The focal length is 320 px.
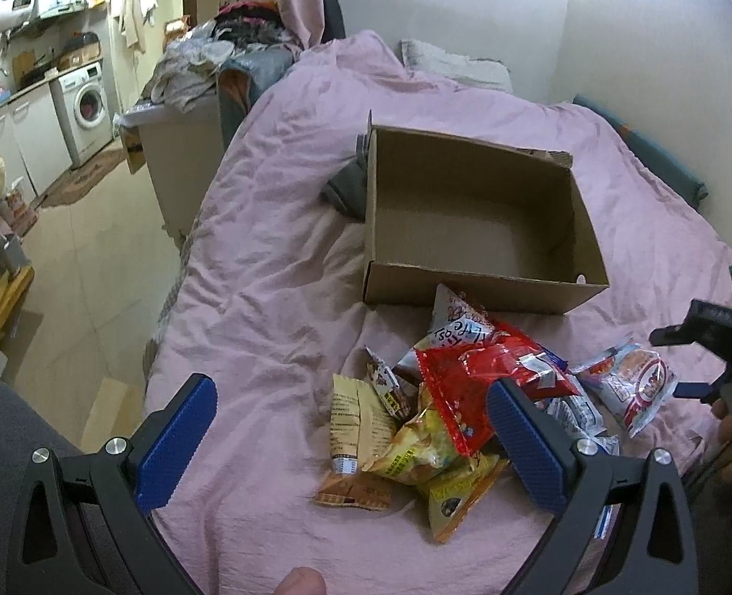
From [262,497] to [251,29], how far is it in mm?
1118

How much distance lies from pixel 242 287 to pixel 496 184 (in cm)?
36.1

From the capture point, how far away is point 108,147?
68.36 inches

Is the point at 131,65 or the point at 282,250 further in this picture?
the point at 131,65

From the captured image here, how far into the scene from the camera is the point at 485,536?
0.183m

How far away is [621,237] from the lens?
0.498 meters

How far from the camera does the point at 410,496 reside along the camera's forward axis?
20.3cm

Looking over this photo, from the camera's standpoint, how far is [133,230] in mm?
1127

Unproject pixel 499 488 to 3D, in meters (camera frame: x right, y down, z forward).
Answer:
(0.112, 0.158, 0.213)

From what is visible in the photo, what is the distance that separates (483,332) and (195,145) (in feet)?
2.742

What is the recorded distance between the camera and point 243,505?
17.9cm

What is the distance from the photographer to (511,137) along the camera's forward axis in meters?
0.757

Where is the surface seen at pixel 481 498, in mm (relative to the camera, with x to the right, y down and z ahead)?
(87, 149, 192)

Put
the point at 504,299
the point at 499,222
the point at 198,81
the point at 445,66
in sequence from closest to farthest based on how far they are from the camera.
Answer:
1. the point at 504,299
2. the point at 499,222
3. the point at 198,81
4. the point at 445,66

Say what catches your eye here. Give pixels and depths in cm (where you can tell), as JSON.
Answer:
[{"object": "empty cardboard box", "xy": [473, 224], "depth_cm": 41.7}, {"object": "red bag", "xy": [483, 384]}, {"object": "clothes-heaped bin", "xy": [183, 126], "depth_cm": 65.4}, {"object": "tiled floor", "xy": [69, 276]}, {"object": "washing machine", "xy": [84, 105]}]

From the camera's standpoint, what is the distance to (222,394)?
24.5cm

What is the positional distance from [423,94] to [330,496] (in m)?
1.143

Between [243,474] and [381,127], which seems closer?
[243,474]
